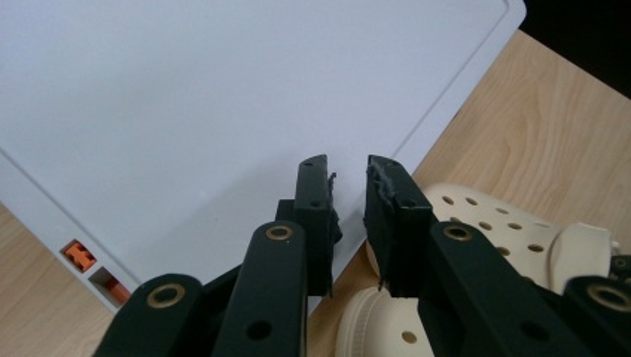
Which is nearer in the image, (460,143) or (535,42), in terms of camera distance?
(460,143)

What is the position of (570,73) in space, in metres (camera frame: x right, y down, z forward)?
(0.353, -0.143, 0.439)

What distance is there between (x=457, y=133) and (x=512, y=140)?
2.69 inches

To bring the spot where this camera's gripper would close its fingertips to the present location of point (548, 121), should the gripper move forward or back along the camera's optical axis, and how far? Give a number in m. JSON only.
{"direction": "forward", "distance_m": 0.279}

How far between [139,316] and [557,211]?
0.400m

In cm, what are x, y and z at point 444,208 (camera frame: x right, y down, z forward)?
(9.8, 2.4, 24.3)

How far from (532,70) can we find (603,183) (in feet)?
0.553

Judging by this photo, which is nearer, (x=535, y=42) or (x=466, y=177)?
(x=466, y=177)

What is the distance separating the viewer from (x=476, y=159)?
13.70 inches

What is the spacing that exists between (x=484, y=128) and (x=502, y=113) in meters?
0.038

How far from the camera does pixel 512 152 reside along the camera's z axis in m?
0.361

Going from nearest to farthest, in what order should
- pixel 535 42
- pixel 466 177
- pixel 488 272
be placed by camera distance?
pixel 488 272, pixel 466 177, pixel 535 42

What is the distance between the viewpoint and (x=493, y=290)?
0.055 meters

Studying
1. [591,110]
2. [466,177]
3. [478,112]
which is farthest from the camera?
[591,110]

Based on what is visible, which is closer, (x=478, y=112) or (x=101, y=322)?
(x=101, y=322)

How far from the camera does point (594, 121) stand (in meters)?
0.405

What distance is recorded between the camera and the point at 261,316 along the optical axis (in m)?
0.051

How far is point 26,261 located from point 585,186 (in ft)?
1.751

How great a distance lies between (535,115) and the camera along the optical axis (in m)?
0.392

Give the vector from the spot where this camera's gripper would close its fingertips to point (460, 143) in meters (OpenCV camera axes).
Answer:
(0.151, -0.045, 0.243)

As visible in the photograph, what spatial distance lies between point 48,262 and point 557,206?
1.538 feet

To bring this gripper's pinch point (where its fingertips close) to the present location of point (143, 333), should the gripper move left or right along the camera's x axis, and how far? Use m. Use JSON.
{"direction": "left", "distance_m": 0.037}

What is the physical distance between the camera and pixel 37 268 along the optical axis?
0.237 metres

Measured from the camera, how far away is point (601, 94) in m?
0.430

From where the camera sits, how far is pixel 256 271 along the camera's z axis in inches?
2.37

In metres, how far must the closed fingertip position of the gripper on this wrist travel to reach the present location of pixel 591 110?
0.469

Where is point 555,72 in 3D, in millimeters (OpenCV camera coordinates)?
(329, -144, 435)
